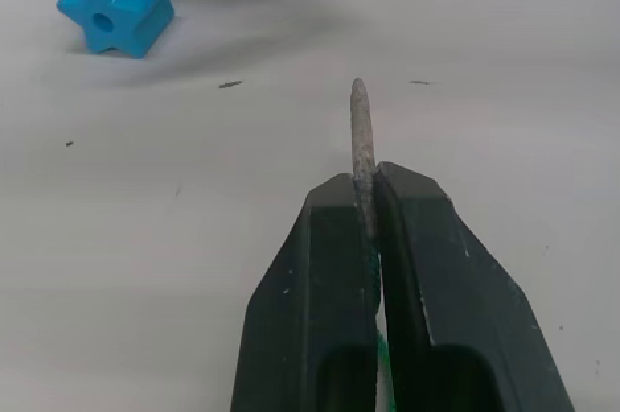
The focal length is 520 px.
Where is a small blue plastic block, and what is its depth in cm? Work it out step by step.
Location: (122, 7)
Edge pixels: (60, 11), (173, 11)
Size in pixels = 173 - 60 = 113 px
Actual size ~ 3.8 cm
Distance = focal length * actual size / size in pixels = 520 * 3.8 / 113 = 17.5 cm
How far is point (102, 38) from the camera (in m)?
0.179
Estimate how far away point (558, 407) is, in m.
0.054
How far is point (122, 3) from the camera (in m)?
0.166
